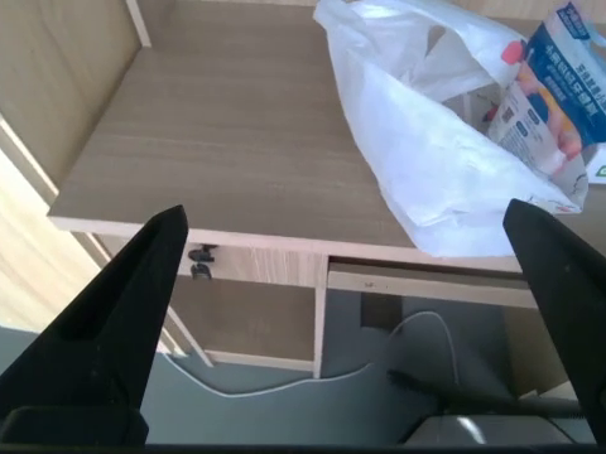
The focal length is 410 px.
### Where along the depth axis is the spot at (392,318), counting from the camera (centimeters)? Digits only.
111.3

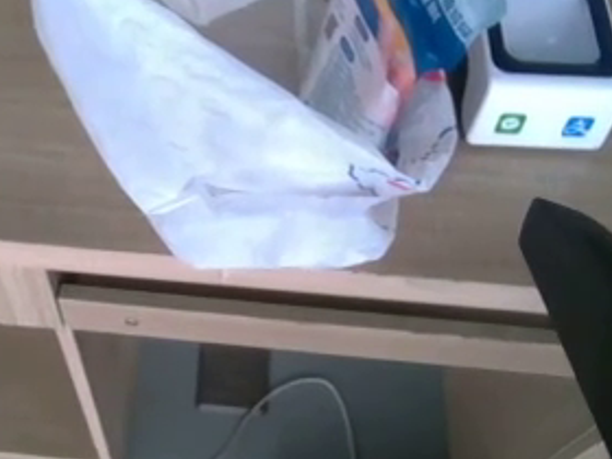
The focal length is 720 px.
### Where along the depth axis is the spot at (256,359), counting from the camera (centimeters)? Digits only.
115.0

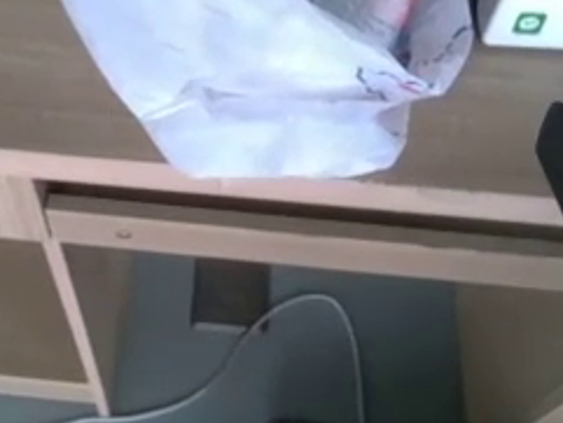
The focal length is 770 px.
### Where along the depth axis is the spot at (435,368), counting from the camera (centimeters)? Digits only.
113.3

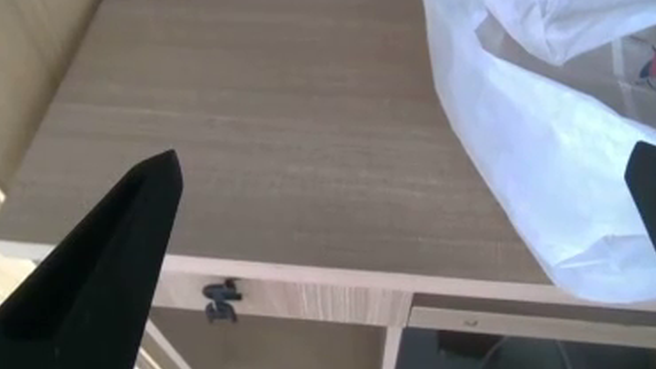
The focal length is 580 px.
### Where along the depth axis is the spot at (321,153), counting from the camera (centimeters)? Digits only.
45.5

